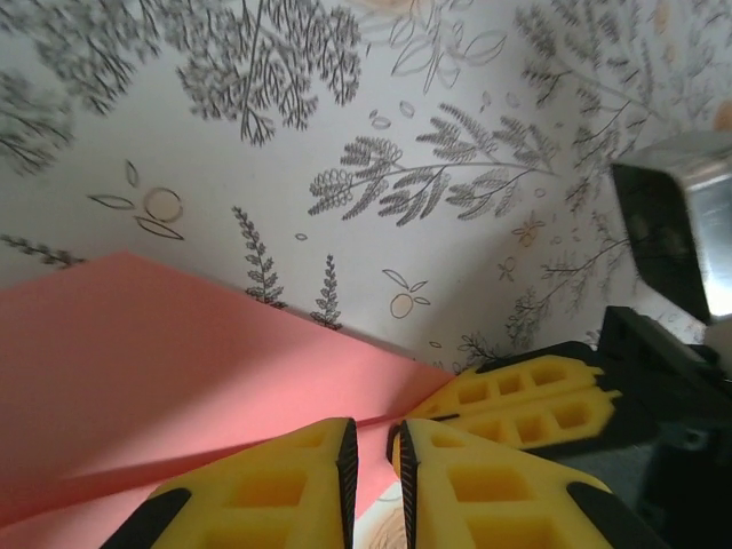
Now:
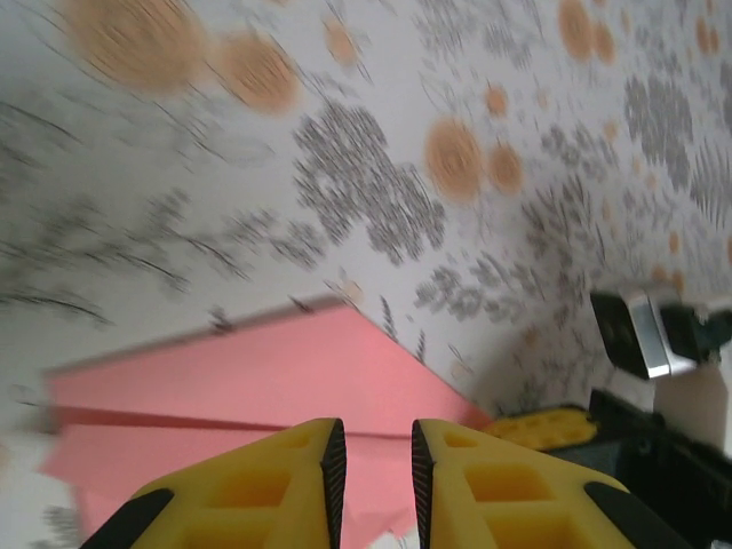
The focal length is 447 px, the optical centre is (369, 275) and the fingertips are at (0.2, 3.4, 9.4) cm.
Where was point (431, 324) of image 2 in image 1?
[345, 238]
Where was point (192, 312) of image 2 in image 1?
out of view
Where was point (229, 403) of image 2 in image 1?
out of view
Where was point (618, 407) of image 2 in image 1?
[645, 346]
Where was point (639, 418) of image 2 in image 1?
[683, 375]
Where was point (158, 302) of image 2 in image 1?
out of view
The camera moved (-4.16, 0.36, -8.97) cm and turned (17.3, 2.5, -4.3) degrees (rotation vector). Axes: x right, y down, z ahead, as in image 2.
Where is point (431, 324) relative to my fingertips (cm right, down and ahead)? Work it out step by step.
In image 1: (345, 238)
Lens distortion: small
With the camera's turn undone = (345, 238) rotated by (-17.3, -2.5, 4.3) degrees = (322, 372)
Shift in x = 322 - 431 = -109 px
Pixels from centre = 322 - 369 = -47 px
Depth = (focal length * move right - pixels from centre * move ahead) / shift = (447 * (-4.16) - (-47) * (-8.97)) / (-109) = (-1859.52 - 421.59) / (-109) = -2281.11 / (-109) = 20.9 cm
Right of the camera = (x - centre x) * depth / focal length = (431 - 369) * 20.9 / 447 = 2.9 cm
Down from the camera = (y - centre y) * depth / focal length = (324 - 275) * 20.9 / 447 = 2.3 cm
Offset = (right, down, depth) - fingertips = (2.9, 2.3, 20.9) - (0.2, 3.4, 9.4) = (2.7, -1.1, 11.5) cm
If I closed now, would that point be between the fingertips? no
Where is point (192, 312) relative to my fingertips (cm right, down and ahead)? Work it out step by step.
In image 1: out of view, so can't triangulate
Depth ~ 14.5 cm
Right of the camera = (x - centre x) * depth / focal length = (192 - 369) * 14.5 / 447 = -5.7 cm
Down from the camera = (y - centre y) * depth / focal length = (312 - 275) * 14.5 / 447 = 1.2 cm
Offset = (right, down, depth) - fingertips = (-5.7, 1.2, 14.5) - (0.2, 3.4, 9.4) = (-5.9, -2.2, 5.1) cm
If I closed now, would that point be between the fingertips? no
